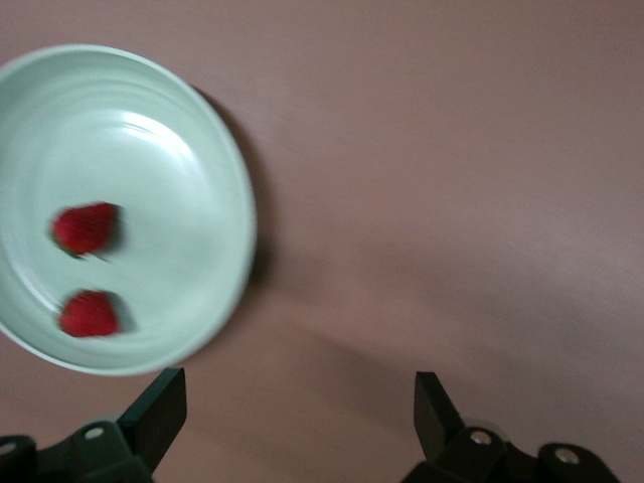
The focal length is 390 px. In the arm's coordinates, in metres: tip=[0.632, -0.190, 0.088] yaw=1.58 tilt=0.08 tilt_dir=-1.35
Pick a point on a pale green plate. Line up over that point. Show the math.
Pale green plate: at (200, 151)
Where the gripper would land: (320, 326)
Error right in the picture ≈ -0.071 m
Error up in the picture ≈ 0.113 m
Picture right, in the arm's axes = (cos(yaw), sin(yaw)) = (cos(1.58), sin(1.58)) = (-0.009, 1.000)
Picture up, in the arm's axes = (-sin(yaw), cos(yaw)) = (-1.000, -0.009)
Move = error right × picture right + error up × picture up = -0.071 × (-0.009, 1.000) + 0.113 × (-1.000, -0.009) = (-0.112, -0.072) m
Target = tip + move = (0.632, -0.190) + (-0.112, -0.072) = (0.520, -0.262) m
Length of the move = √((-0.112)² + (-0.072)²) = 0.133 m
Already lined up (within 0.02 m)? 0.133 ≥ 0.02, so no
